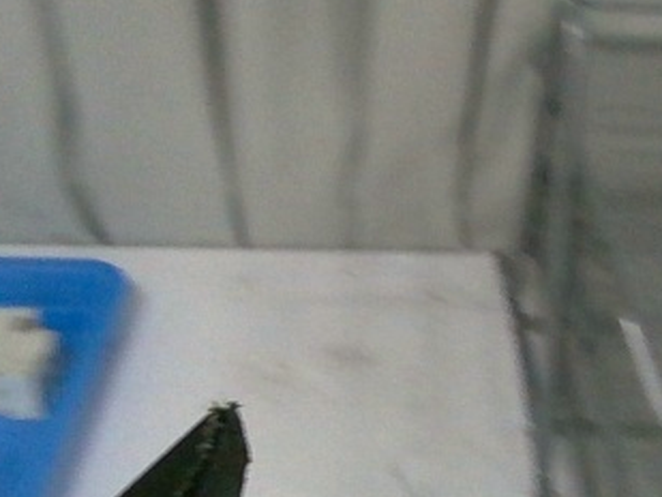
how far away is the surface at (431, 313) from the camera in this shot
Roughly is fine. Tell me briefly.
0.61 metres, roughly.
For this image, is the surface at (457, 48) less than 0.9 metres away from the camera?
yes
What's the camera's distance to the surface at (525, 52)? Roughly is fine. Tell me briefly.
0.54 metres.
